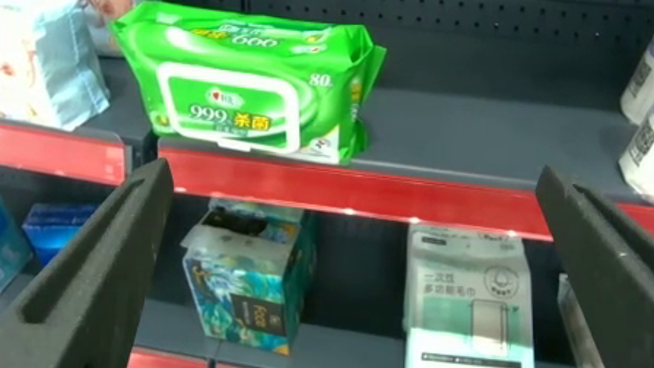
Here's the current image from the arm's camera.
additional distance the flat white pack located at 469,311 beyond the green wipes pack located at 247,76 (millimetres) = 333
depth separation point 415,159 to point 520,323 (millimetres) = 257
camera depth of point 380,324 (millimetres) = 793
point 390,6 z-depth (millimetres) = 619
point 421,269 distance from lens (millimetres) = 725
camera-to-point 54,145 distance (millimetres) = 435
